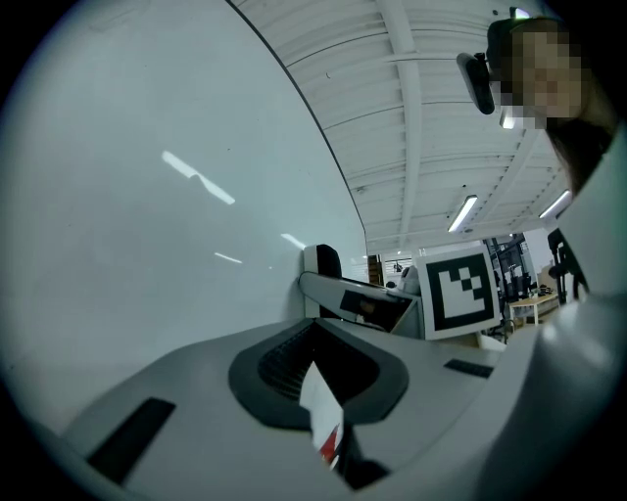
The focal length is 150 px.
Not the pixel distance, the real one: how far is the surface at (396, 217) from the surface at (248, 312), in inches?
133.5 in

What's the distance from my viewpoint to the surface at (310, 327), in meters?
0.096 m

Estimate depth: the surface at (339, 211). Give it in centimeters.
44.1 cm

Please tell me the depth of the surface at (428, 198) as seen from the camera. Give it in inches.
85.0 in

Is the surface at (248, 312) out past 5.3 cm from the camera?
Yes

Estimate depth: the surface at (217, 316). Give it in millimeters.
92 mm

